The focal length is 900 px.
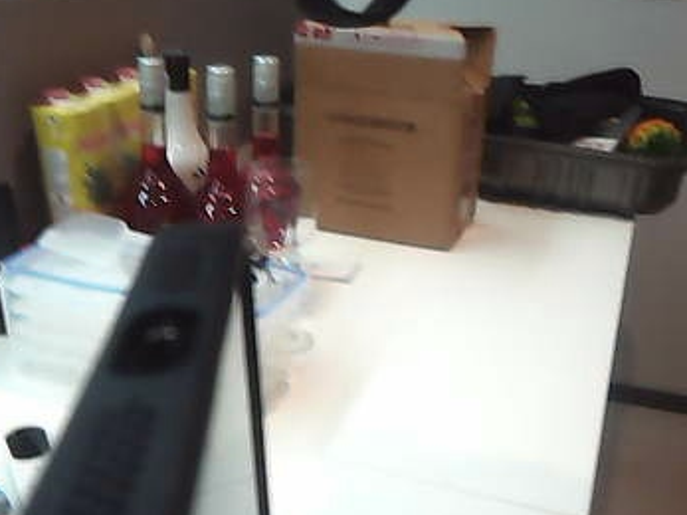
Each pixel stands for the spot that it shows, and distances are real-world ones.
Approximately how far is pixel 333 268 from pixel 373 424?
39.9 cm

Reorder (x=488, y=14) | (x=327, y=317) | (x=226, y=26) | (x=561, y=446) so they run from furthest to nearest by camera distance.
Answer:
(x=488, y=14) > (x=226, y=26) > (x=327, y=317) > (x=561, y=446)

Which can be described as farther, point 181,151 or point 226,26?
point 226,26

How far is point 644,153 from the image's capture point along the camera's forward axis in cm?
150.5

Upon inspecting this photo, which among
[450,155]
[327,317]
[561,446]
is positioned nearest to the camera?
[561,446]

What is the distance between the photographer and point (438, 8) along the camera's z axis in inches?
88.94

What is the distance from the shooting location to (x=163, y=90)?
1.032 m

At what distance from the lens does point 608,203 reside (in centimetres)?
149.0

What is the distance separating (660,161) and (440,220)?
393mm

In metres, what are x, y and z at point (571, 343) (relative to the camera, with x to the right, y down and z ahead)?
(0.261, 0.100, 1.040)

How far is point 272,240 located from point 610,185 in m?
0.703

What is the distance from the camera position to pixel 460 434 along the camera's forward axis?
0.839 m

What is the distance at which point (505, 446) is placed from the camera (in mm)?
824

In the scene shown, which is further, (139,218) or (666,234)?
(666,234)

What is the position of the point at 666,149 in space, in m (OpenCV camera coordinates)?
(0.534, -0.177, 1.535)

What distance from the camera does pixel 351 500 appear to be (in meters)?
0.734

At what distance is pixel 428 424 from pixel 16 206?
54.4 centimetres

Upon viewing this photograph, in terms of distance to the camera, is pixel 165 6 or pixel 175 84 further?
pixel 165 6

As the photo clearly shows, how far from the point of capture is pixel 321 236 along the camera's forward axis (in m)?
1.342

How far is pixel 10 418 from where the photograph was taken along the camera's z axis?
0.821m

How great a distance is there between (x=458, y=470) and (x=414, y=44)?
0.638 m

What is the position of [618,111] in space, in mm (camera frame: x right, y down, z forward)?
(500, -263, 1687)

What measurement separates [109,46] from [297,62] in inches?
10.42
